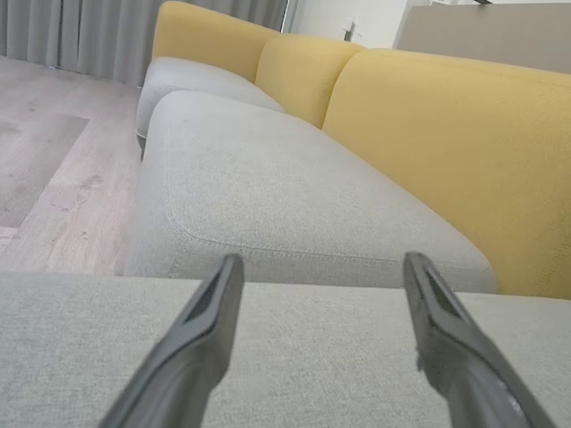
(1) Compute the depth of pixel 373,330 in camera coordinates. In meters, please.
Solution: around 0.305 m
(2) Give the depth of pixel 216,170 relative to the camera. In meters, please.
Solution: around 0.655 m
(3) What's the camera's distance to pixel 129,21 (meters)?
Solution: around 3.139 m
(4) Along the viewing direction, how far away is pixel 243,82 (meters)?
Solution: around 2.163 m
